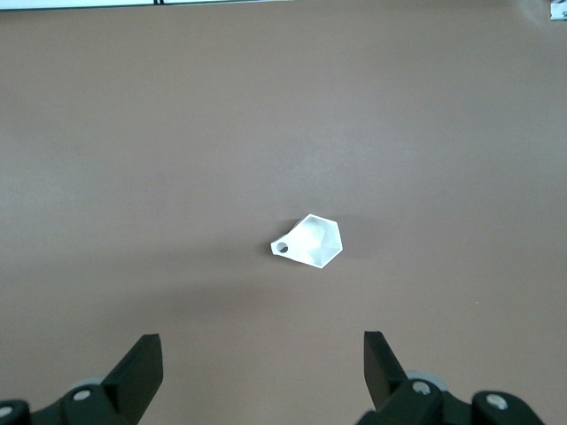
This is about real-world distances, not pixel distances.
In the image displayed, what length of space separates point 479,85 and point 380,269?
394mm

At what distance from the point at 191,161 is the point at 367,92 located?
1.145 feet

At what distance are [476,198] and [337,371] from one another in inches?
16.63

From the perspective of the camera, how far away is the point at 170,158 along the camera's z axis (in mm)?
629

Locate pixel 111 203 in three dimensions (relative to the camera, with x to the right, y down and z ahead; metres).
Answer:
(-0.322, -0.020, 0.629)

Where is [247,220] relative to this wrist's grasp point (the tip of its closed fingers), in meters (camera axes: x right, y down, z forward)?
(-0.060, -0.047, 0.474)

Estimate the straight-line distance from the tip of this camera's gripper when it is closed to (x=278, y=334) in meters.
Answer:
0.511

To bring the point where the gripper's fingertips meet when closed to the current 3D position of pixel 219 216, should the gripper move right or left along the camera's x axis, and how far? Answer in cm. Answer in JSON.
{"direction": "left", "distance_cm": 11.2}

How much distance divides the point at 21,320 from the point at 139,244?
0.859ft

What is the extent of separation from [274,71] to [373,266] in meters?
0.407

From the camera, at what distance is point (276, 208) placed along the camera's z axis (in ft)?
2.094

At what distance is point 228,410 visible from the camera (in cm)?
64.9

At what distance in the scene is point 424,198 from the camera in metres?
0.645

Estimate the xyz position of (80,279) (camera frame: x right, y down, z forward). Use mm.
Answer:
(-382, 122, 632)

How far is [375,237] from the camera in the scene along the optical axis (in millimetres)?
645

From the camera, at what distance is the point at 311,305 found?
0.646 m

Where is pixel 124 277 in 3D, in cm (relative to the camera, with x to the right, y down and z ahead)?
(-30.0, 11.9, 63.5)

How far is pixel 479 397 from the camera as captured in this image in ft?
0.315

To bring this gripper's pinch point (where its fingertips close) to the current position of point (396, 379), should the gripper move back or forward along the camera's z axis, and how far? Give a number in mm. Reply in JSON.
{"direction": "back", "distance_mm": 51}

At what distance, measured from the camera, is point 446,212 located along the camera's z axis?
2.122 ft

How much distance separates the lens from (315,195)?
0.639 meters

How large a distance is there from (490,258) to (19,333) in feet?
2.950
